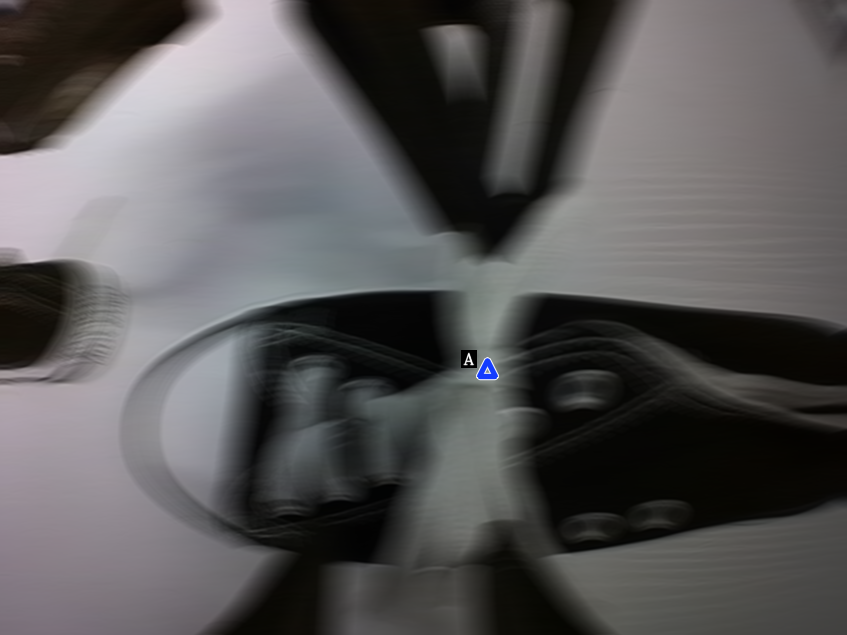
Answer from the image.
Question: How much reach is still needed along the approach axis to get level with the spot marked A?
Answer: about 1.0 cm

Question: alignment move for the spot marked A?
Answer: right by 1.4 cm; up by 4.0 cm

